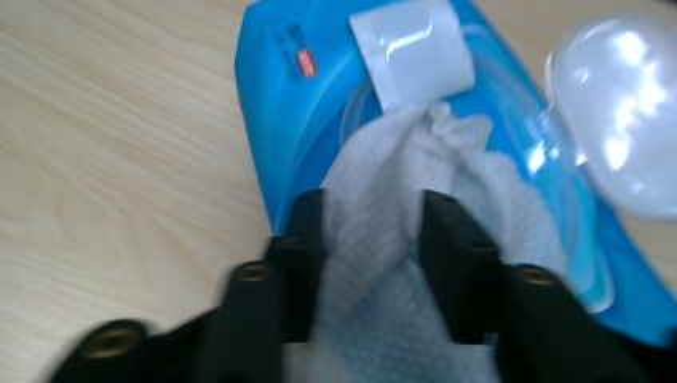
Estimate the true distance between the point at column 178, row 168 and the point at column 147, row 86. I need it in millimeters. Say it as you would aloud.
Fifty-nine millimetres
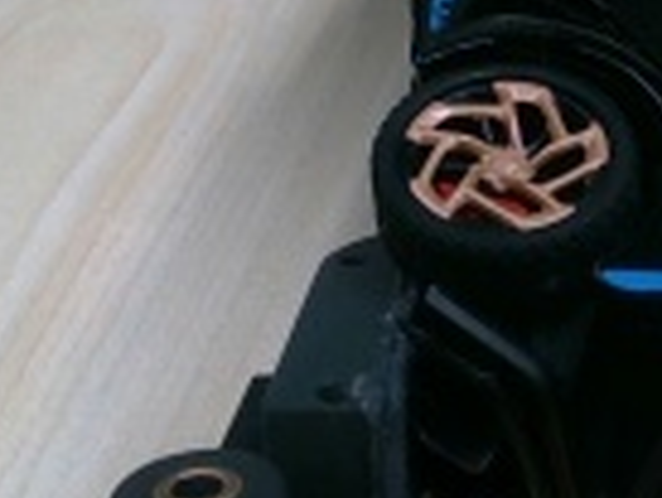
Estimate the true distance between the point at column 654, row 94 and the point at column 157, row 190. I need it in millimeters. Say it as you would aloud.
One hundred eleven millimetres
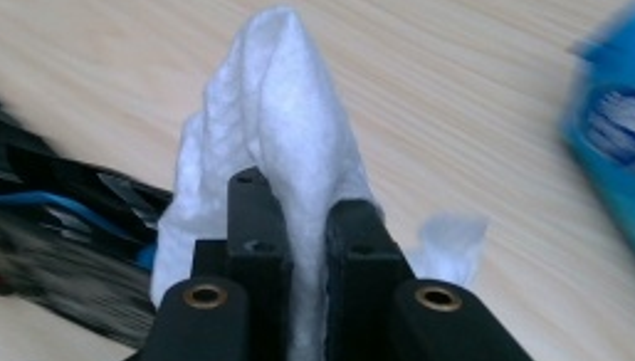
Estimate the true distance between the point at column 552, row 297 and the point at column 527, row 258. I need it in millimeters. Say it as you would aloud.
Sixteen millimetres
